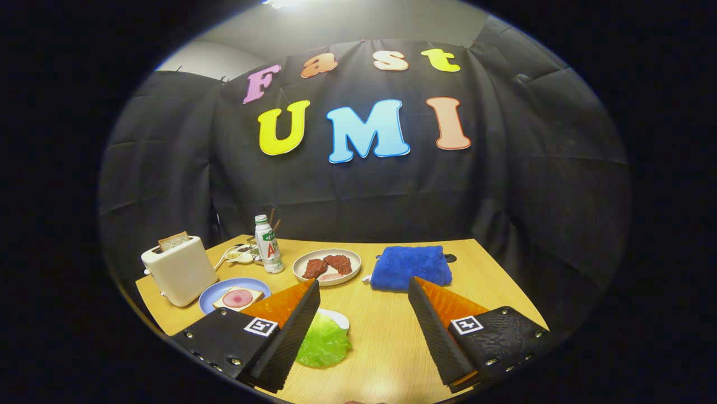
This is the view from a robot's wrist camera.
depth of the leafy greens seen at <325, 343> - 20.8 centimetres
the fluffy blue towel seen at <411, 267> depth value - 40.0 centimetres
the pale wood-grain table seen at <386, 342> depth - 23.6 centimetres
nearer item, the small white tray seen at <338, 317> vs the small bottle seen at <268, 245> - the small white tray
the leafy greens seen at <325, 343> to the small bottle seen at <268, 245> straight line - 36.6 centimetres
front-most of the spot at <233, 106>, the spot at <373, 294> - the spot at <373, 294>
distance camera to the spot at <476, 103> - 59.9 centimetres
